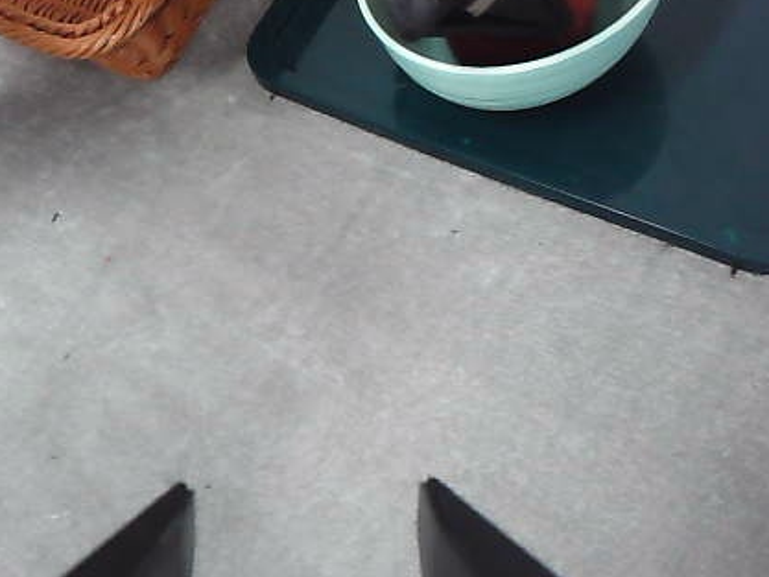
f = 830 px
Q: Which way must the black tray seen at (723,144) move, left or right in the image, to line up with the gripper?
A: Left
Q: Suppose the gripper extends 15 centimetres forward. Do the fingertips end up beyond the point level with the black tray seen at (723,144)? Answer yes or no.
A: No
